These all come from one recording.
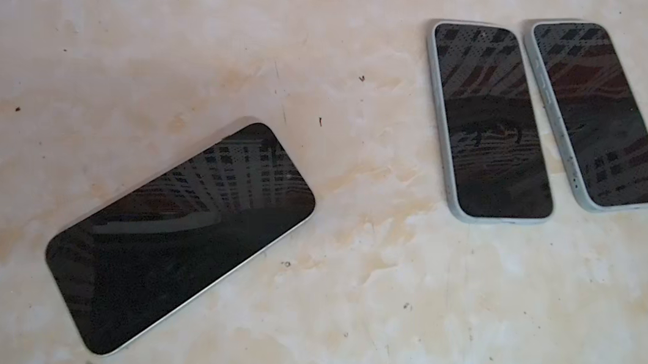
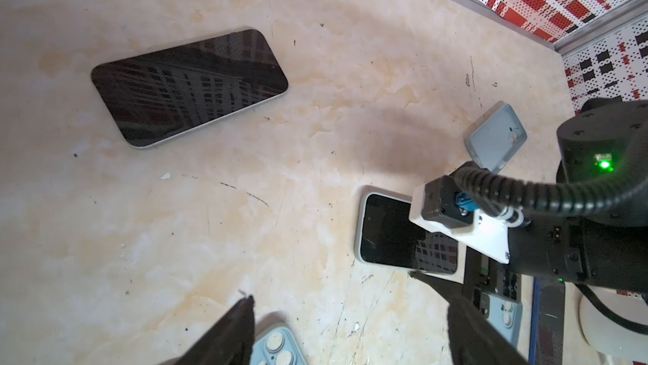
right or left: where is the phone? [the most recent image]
left

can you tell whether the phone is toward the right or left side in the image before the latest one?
right

